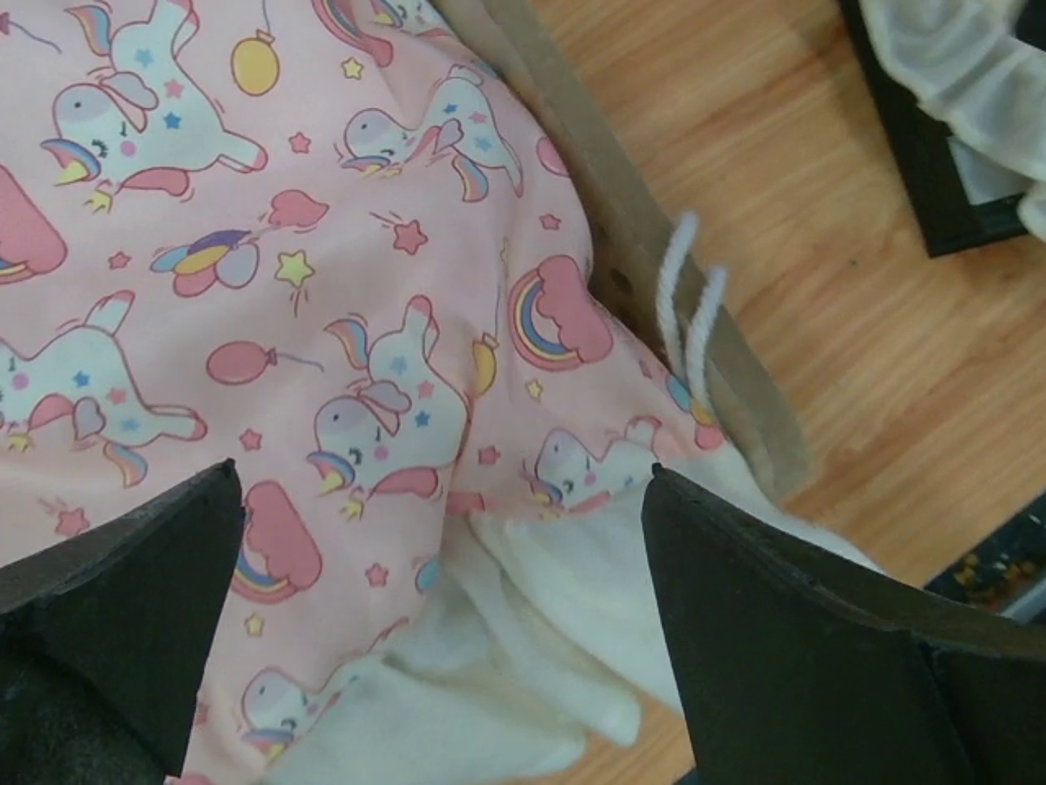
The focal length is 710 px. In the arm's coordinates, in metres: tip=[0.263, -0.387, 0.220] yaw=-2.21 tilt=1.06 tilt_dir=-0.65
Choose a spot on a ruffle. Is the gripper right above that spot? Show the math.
Ruffle: at (1025, 107)
Where the gripper would land: (441, 490)
Gap right in the picture ≈ 0.265 m
Gap up in the picture ≈ 0.180 m
Picture right, in the arm's axes = (cos(yaw), sin(yaw)) = (cos(-2.21), sin(-2.21)) = (-0.597, -0.803)
Picture up, in the arm's axes = (-sin(yaw), cos(yaw)) = (0.803, -0.597)
Move = gap right · picture right + gap up · picture up = 0.265 · (-0.597, -0.803) + 0.180 · (0.803, -0.597) = (-0.014, -0.320) m
Goal = tip + move = (0.263, -0.387) + (-0.014, -0.320) = (0.249, -0.707) m
Distance to move = √((-0.014)² + (-0.320)²) = 0.320 m
Lined up (within 0.02 m)? 0.320 ≥ 0.02, so no
